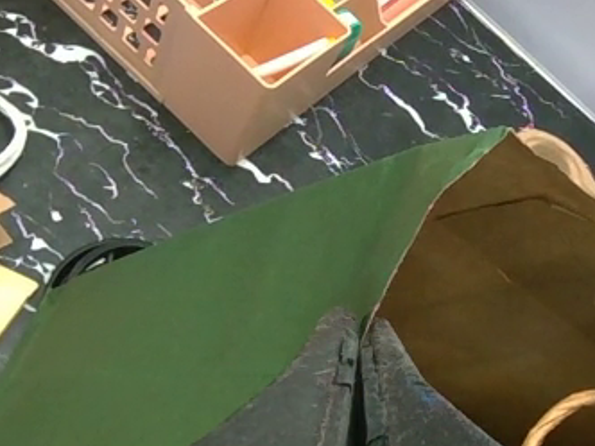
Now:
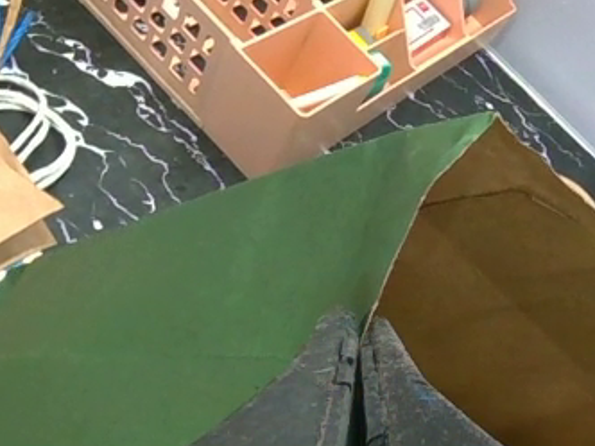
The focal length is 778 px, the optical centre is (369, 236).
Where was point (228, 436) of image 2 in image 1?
on the gripper
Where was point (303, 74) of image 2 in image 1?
[267, 39]
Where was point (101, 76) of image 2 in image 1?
[49, 51]
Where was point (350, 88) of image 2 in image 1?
[319, 52]
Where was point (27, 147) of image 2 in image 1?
out of view
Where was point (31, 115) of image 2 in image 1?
out of view
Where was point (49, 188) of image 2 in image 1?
out of view
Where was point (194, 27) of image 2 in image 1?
out of view
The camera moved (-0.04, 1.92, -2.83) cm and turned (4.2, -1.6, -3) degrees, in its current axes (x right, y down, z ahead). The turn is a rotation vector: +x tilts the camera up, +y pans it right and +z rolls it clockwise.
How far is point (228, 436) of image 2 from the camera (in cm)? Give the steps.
In image 1: it moves with the camera, so can't triangulate
Estimated depth: about 8.6 cm
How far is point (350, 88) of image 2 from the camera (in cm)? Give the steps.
In image 1: (319, 52)
Lens distortion: small
Corrected for the turn = (319, 52) rotated by (-4.2, 1.6, 3) degrees = (349, 110)
Parallax in y = 110 - 88 = 22 px
Pixels from centre = 110 - 236 = -126 px
Depth = (focal length * move down - pixels from centre * move ahead) / parallax = (778 * 1.92 - (-126) * (-2.83)) / 22 = (1493.76 - 356.58) / 22 = 1137.18 / 22 = 51.7 cm
